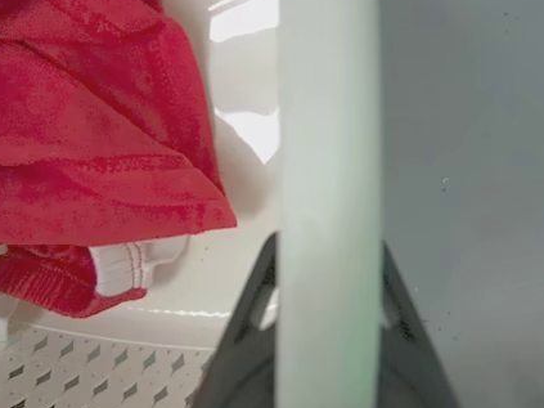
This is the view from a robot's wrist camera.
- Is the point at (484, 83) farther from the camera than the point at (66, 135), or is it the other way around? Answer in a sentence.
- I think the point at (484, 83).
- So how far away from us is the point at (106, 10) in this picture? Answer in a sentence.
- Its depth is about 10.5 inches.
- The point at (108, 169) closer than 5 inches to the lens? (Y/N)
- N
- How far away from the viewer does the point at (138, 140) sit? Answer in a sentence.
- It's roughly 10.3 inches from the lens.
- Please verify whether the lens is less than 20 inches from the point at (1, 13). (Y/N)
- Y
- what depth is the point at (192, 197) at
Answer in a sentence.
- The depth is 10.3 inches.
